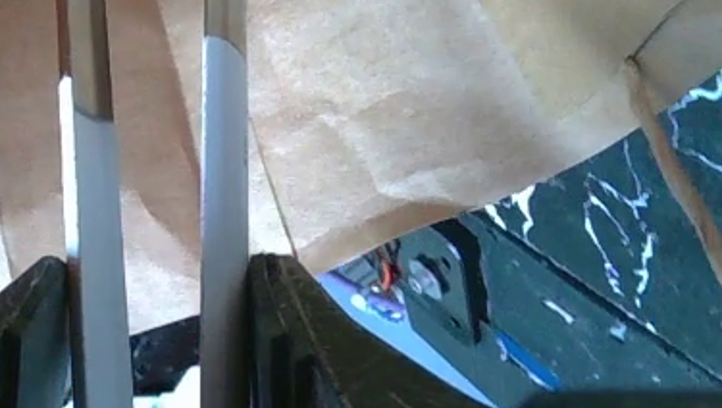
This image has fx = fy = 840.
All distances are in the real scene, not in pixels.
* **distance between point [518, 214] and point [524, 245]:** 0.022 metres.
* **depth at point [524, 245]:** 0.295 metres.
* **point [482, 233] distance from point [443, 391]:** 0.230 metres.
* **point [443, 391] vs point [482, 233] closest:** Point [443, 391].
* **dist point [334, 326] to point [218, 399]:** 0.032 metres.
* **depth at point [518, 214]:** 0.277 metres.
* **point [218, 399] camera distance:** 0.127 metres.
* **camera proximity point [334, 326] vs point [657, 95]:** Point [334, 326].
